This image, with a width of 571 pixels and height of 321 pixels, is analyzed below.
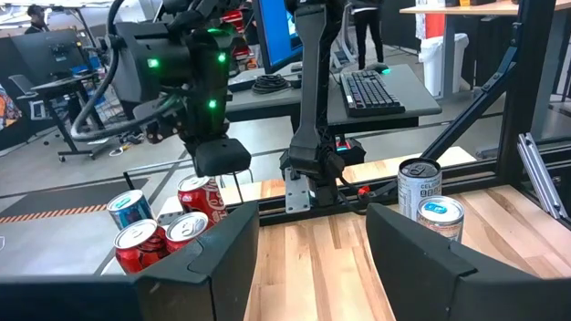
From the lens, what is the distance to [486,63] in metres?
2.974

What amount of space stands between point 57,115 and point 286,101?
3.818 metres

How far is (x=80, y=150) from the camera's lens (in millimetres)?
3898

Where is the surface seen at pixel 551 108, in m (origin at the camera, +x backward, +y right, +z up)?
(-2.558, 2.328, 0.459)

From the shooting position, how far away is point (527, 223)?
1.580 ft

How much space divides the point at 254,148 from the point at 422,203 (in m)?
2.775

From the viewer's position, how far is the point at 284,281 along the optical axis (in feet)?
1.555

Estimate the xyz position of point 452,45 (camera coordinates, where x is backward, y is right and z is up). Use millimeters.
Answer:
(-2980, 1700, 1172)

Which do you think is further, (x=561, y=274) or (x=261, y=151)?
(x=261, y=151)

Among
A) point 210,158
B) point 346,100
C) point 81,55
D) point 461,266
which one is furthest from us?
point 81,55

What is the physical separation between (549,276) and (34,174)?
15.571ft

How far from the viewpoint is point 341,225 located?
22.25 inches

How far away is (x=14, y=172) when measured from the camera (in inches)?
149.53

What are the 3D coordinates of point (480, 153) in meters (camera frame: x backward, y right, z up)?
(-2.269, 1.510, 0.053)

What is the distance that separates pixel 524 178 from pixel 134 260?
67.5 centimetres

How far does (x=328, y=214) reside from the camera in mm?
597

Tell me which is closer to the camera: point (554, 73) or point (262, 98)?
point (262, 98)

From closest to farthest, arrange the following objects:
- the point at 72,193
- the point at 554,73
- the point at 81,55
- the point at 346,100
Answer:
1. the point at 346,100
2. the point at 554,73
3. the point at 72,193
4. the point at 81,55

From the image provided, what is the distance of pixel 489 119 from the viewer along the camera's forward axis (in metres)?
2.754

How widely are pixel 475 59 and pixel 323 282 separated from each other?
3519 millimetres

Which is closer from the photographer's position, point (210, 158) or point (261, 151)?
point (210, 158)

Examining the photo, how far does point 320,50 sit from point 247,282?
46.6cm

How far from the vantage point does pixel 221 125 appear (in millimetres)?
394
